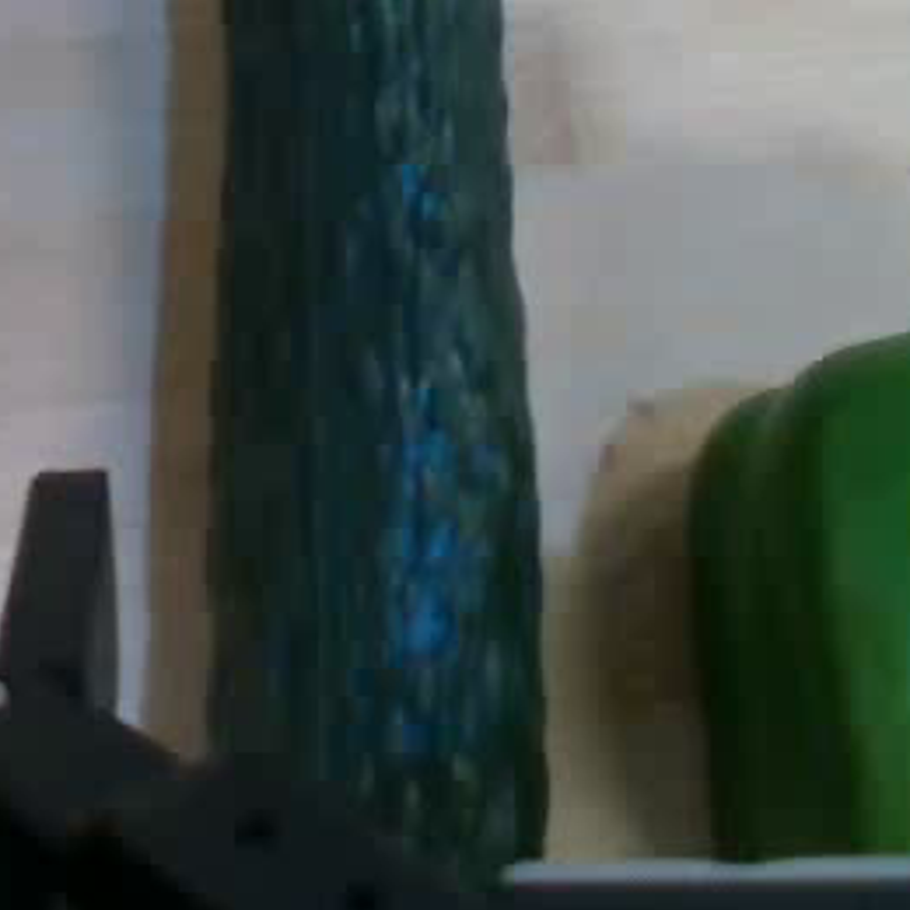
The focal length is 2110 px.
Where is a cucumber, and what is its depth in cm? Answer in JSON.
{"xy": [376, 582], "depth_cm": 23.4}
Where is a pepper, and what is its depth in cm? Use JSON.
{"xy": [873, 505], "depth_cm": 23.5}
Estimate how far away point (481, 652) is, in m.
0.234
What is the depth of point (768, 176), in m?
0.294
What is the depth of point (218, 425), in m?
0.257
